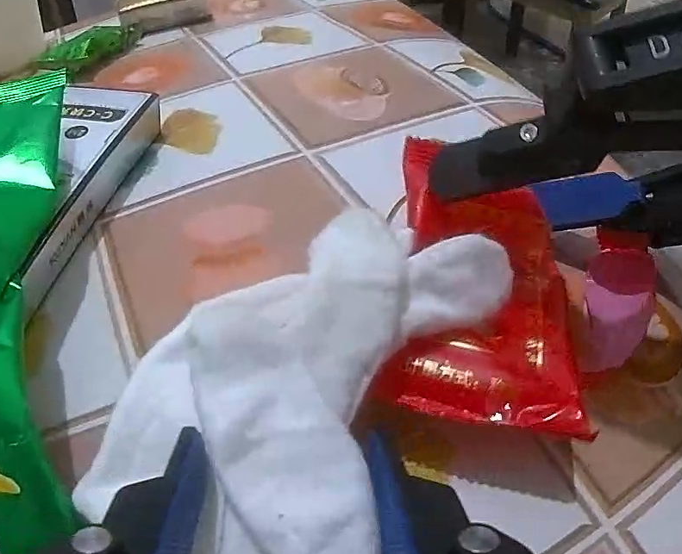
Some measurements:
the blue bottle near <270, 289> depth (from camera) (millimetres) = no blue bottle visible
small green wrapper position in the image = <87, 45>
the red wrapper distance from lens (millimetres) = 138
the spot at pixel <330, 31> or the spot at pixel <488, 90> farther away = spot at pixel <330, 31>
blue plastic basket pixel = not in this picture
